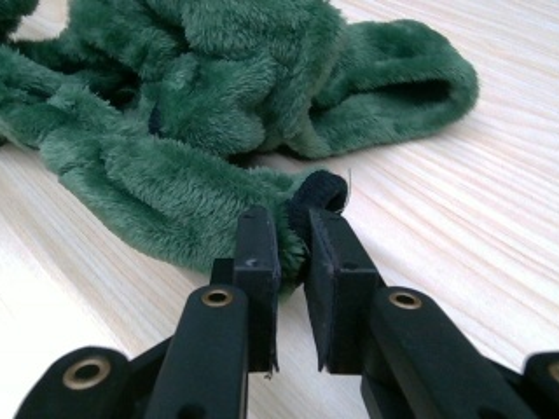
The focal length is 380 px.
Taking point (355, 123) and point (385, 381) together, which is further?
point (355, 123)

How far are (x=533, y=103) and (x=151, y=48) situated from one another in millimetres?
221

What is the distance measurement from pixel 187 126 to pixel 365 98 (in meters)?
0.106

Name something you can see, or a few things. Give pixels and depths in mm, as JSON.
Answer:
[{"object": "dark-trimmed cuff", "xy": [318, 194], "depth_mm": 101}]

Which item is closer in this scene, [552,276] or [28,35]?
[552,276]

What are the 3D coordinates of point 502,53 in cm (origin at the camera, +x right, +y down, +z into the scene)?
(15.0, -10.6, 26.7)

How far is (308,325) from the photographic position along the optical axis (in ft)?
0.493

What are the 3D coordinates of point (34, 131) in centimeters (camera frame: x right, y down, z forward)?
(-8.5, -2.7, 12.5)

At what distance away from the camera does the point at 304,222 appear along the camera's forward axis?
97 millimetres

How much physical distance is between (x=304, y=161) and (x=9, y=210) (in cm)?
14.7

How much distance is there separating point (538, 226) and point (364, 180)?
82 millimetres

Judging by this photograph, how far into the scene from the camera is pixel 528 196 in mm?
195

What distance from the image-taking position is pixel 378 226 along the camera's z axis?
0.180 metres

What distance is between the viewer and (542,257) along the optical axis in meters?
0.175

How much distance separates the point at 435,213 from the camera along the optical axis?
185 millimetres

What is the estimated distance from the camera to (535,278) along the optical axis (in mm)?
169

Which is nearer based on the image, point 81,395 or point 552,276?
point 81,395

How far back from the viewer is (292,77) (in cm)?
13.7
